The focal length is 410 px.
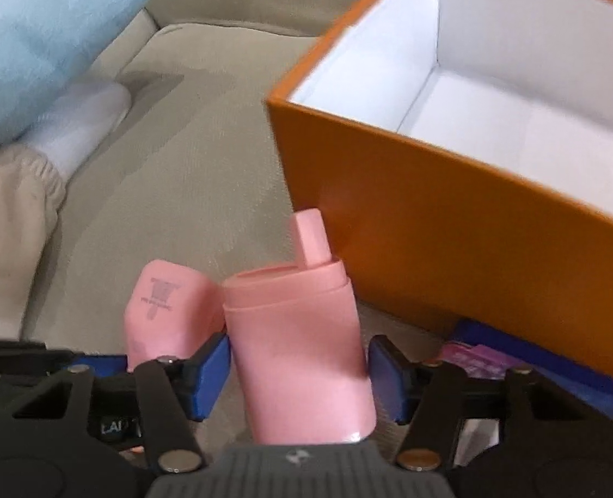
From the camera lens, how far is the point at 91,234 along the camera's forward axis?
0.975 feet

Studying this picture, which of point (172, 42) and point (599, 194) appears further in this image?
point (172, 42)

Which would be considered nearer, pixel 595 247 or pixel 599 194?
pixel 595 247

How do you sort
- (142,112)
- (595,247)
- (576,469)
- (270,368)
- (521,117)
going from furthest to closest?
(142,112) → (521,117) → (270,368) → (595,247) → (576,469)

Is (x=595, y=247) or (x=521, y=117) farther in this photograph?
(x=521, y=117)

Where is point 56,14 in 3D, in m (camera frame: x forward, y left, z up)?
(0.240, 0.202, 0.190)

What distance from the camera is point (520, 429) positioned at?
0.062 m

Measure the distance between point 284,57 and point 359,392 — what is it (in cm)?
33.2

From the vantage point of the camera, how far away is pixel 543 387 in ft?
0.251

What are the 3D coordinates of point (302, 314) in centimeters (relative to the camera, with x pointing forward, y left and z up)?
(11.7, 0.1, -1.9)

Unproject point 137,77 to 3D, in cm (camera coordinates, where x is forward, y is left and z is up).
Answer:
(40.0, 19.1, 19.4)

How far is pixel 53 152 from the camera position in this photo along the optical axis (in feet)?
0.979

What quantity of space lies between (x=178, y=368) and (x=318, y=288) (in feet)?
0.151

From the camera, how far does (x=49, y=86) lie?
10.34 inches

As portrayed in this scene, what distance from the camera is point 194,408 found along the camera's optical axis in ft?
0.303

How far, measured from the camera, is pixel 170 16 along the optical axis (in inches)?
18.09

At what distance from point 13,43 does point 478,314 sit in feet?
1.204

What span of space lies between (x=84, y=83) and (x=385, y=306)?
1.180 ft

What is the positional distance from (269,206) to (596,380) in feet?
0.741

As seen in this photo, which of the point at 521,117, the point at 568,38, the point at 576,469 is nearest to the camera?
the point at 576,469

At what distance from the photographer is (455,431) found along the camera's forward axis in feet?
0.215

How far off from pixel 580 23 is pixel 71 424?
313 millimetres

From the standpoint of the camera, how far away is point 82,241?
0.295 meters
